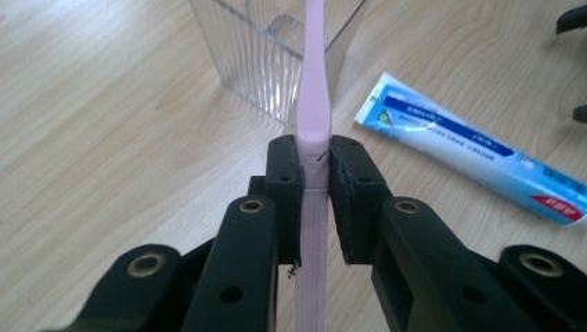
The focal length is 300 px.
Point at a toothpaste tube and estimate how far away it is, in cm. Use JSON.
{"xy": [398, 114], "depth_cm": 25.9}
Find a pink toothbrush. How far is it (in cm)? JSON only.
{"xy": [312, 132], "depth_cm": 9.6}
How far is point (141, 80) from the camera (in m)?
0.266
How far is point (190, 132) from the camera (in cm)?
25.6
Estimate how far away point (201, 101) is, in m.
0.265
